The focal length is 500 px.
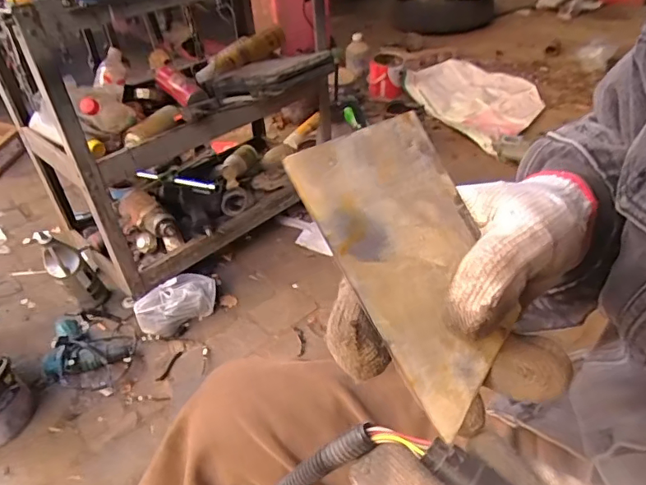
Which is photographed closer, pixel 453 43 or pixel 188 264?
pixel 188 264

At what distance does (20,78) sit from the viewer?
3.521 ft

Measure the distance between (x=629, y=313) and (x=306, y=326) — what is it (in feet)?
3.08

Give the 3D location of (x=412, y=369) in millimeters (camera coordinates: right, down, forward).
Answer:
(34, 48, 190)

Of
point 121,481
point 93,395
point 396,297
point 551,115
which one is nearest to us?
point 396,297

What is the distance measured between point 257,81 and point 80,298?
65.4 cm

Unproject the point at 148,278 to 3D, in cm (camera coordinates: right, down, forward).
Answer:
(-39.8, 8.1, 114.4)

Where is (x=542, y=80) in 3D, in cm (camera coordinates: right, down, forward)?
(103.6, -76.7, 237.4)

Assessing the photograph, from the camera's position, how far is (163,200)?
125.3cm

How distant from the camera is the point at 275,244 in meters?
1.40

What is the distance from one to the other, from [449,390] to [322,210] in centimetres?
8.6

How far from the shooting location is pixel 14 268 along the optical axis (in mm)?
1327

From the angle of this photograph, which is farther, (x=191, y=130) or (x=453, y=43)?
(x=453, y=43)

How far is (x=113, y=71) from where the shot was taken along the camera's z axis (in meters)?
1.14

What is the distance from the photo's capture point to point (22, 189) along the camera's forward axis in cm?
159.5

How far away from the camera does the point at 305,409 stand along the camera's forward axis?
18.73 inches

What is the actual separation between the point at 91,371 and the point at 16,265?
464 mm

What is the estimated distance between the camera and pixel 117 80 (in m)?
1.16

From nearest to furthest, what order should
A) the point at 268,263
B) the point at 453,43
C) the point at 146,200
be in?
the point at 146,200, the point at 268,263, the point at 453,43

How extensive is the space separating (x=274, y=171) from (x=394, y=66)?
3.528ft

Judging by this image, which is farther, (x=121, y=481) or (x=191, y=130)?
(x=191, y=130)

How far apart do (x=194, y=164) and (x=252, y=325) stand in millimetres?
521

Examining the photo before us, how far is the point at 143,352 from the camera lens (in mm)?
1128
